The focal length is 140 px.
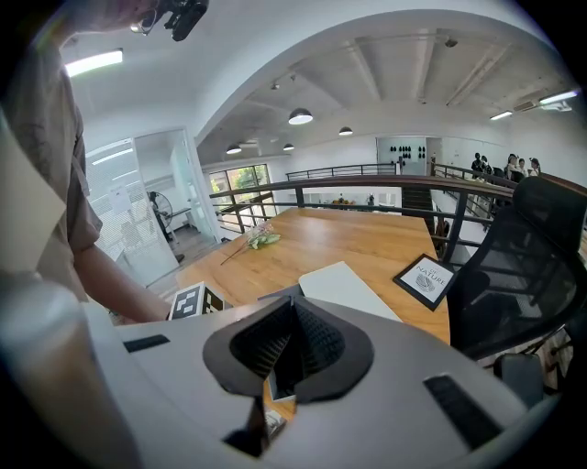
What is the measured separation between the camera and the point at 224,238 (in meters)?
2.753

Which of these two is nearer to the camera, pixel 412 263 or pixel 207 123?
pixel 412 263

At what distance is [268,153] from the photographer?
5.658 metres

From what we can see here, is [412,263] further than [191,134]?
No

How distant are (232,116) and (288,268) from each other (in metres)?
5.385

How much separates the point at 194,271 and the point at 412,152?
8.199 m

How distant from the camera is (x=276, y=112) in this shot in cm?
403.8

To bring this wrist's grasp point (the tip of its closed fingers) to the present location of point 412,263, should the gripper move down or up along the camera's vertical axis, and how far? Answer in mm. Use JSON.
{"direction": "down", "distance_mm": 56}

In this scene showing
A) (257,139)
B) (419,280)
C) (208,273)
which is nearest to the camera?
(419,280)

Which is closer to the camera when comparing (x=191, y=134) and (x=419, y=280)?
(x=419, y=280)

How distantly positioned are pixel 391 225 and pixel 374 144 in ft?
21.333

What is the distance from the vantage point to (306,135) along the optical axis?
5.646 m

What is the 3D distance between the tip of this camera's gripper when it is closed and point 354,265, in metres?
0.417

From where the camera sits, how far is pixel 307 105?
12.796 feet

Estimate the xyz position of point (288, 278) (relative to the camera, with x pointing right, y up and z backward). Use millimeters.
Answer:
(-21, -162, -455)

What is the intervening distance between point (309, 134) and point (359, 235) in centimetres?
672.0

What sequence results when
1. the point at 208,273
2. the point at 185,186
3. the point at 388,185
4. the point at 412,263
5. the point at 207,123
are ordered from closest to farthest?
1. the point at 412,263
2. the point at 208,273
3. the point at 388,185
4. the point at 207,123
5. the point at 185,186

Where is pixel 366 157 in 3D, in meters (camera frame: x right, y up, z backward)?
(3.197, 3.317, -5.353)

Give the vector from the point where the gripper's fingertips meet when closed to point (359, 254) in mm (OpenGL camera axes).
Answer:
(256, -36, -398)

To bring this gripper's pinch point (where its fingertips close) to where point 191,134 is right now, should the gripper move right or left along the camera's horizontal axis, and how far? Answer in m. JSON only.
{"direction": "left", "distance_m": 1.851}

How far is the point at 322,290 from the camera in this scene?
307mm

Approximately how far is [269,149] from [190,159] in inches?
173.49

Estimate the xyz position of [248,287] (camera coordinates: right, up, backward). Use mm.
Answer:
(-160, -192, -444)

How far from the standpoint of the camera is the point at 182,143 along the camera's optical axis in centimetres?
184.4

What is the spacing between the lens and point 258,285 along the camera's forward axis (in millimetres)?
445

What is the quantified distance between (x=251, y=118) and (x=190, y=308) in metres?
5.872

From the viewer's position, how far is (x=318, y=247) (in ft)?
1.939
